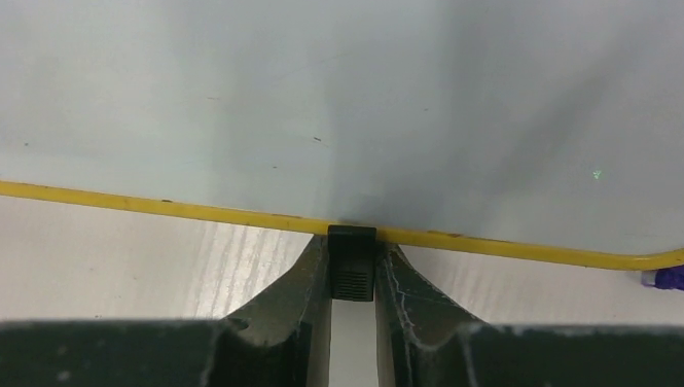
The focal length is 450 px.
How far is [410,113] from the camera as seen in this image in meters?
0.136

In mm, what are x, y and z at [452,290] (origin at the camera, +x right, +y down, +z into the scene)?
(37, 32, 147)

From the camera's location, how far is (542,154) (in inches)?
5.28

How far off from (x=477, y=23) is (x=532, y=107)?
0.030 meters

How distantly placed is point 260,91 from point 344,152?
0.107ft

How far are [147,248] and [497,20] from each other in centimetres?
13.7

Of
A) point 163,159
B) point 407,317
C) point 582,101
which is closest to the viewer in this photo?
point 407,317

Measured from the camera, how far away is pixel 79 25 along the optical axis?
146mm

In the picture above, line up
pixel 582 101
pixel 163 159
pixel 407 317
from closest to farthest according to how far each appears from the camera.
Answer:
pixel 407 317 → pixel 582 101 → pixel 163 159

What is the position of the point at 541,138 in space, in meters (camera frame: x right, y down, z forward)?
(0.061, -0.017, 0.133)

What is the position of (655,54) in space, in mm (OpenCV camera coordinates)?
(92, -41, 125)

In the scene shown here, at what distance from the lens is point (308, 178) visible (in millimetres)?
145

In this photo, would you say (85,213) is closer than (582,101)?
No

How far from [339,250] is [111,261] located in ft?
0.275

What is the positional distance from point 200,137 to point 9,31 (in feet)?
0.242

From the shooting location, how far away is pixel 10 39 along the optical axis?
0.151 m

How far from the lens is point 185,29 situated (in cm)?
14.1

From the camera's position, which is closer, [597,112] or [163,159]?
[597,112]

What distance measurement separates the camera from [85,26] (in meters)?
0.146

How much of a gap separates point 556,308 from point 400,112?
82 mm

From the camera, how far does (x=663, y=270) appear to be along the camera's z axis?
139 millimetres

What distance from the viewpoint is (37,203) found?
163mm

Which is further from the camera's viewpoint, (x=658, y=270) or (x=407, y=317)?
(x=658, y=270)
